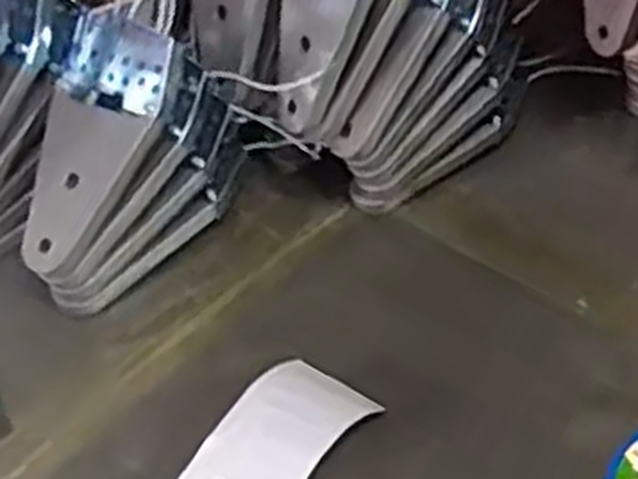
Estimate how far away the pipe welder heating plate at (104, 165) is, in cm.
54.4
